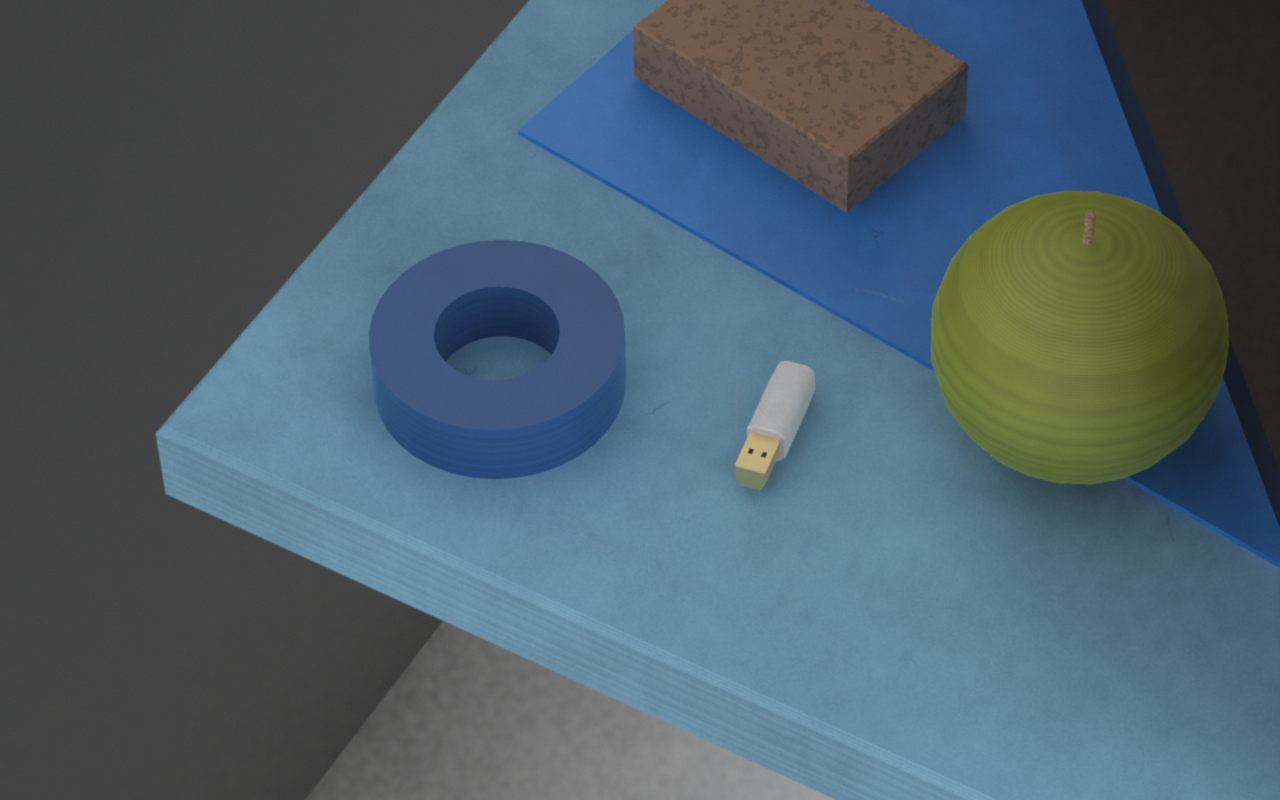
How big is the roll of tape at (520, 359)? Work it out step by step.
Physical size ≈ 6.4 cm
Endpoints: (370, 359), (625, 359)
Apparent size = 625 - 370 = 255 px
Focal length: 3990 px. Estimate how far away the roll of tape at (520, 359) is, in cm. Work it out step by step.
Depth = focal length · physical size / apparent size = 3990 · 6.4 / 255 = 100.1 cm
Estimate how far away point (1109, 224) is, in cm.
96.5
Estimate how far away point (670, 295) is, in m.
1.046
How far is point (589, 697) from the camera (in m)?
2.119
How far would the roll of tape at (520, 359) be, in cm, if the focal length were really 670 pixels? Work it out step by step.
Depth = focal length · physical size / apparent size = 670 · 6.4 / 255 = 16.8 cm
